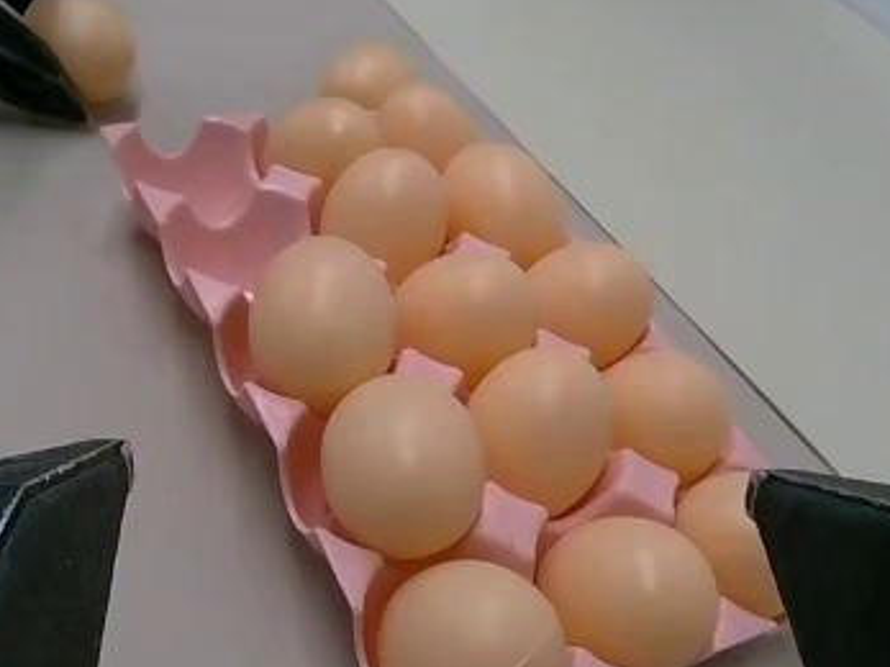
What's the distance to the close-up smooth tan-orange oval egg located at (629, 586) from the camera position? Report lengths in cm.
23.0 centimeters
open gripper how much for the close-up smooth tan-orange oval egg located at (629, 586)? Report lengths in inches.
1.6 inches
